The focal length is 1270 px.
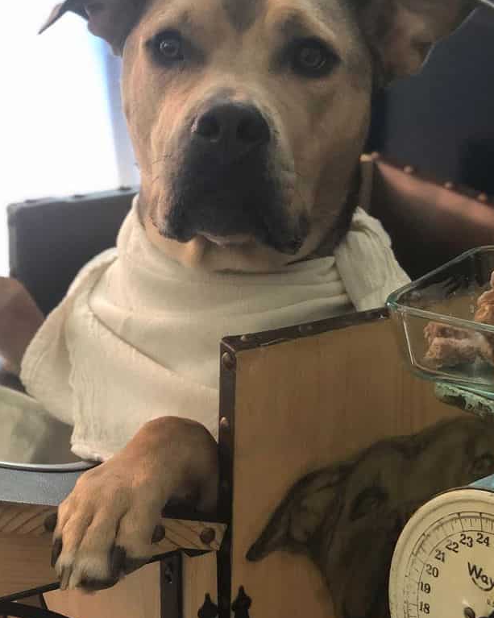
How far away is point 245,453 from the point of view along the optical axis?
1.00m

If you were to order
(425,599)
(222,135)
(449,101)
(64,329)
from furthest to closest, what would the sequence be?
(449,101)
(64,329)
(222,135)
(425,599)

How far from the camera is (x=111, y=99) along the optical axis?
9.20ft

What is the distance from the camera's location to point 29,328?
1392 mm

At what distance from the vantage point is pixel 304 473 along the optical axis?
3.44ft

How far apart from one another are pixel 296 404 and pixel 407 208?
0.55 metres

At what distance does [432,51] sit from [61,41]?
1.42 metres

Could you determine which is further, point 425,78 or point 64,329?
point 425,78

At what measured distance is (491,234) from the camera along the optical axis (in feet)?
4.54

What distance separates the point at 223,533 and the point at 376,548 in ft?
0.59

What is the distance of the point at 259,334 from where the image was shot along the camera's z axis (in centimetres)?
98

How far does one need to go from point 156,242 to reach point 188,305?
10cm

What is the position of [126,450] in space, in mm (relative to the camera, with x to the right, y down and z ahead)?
(-97, 114, 1021)

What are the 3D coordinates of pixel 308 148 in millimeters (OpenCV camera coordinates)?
(58, -152, 1211)

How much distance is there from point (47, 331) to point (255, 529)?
1.28ft

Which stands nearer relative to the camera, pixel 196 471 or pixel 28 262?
pixel 196 471

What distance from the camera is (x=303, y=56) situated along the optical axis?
48.3 inches

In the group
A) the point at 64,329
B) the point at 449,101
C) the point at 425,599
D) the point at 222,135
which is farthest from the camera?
the point at 449,101

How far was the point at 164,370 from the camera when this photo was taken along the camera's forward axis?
3.82ft

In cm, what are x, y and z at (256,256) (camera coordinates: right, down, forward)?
(1, -5, 122)

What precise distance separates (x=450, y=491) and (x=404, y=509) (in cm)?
25

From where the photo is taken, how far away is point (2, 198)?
9.69ft

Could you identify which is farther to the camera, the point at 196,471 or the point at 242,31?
the point at 242,31
